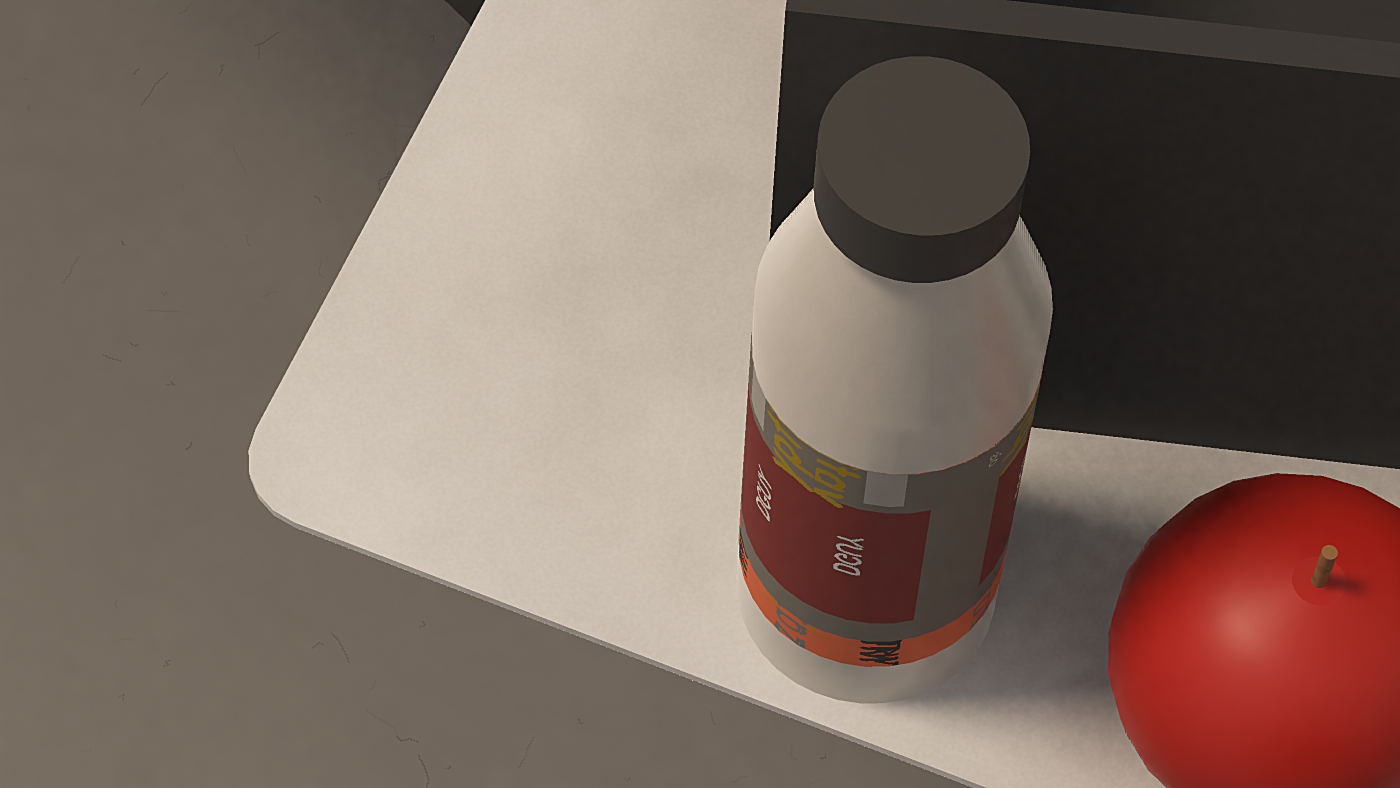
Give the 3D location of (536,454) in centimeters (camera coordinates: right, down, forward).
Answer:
(-2.9, 1.1, 67.1)

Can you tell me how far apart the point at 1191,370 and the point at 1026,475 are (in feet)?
0.124

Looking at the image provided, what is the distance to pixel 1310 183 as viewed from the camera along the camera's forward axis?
1.958 feet

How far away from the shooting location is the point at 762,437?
0.593 meters

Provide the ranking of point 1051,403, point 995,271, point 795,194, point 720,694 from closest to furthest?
point 995,271 → point 795,194 → point 1051,403 → point 720,694

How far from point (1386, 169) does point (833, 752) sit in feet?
2.659

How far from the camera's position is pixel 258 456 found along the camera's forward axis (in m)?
0.670

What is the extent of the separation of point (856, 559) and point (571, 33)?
6.08 inches

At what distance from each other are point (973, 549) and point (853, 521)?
0.088 feet

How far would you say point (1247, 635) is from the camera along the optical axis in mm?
598

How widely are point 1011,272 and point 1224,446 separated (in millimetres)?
131

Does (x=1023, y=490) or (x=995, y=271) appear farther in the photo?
(x=1023, y=490)

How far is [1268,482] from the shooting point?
618 millimetres

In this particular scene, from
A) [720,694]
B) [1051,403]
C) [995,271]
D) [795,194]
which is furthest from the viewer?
[720,694]

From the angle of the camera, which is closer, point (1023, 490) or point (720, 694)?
point (1023, 490)

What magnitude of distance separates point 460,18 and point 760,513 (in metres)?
0.943

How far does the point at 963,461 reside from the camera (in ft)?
1.891

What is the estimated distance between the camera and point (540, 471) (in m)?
0.669

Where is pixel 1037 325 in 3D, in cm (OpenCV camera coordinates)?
(5.0, -1.0, 56.7)

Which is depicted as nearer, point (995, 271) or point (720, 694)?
point (995, 271)

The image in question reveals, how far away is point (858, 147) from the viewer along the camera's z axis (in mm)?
536

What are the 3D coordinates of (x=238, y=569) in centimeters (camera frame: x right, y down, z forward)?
(-17.1, 6.5, 141.3)

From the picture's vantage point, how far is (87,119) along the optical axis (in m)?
1.508
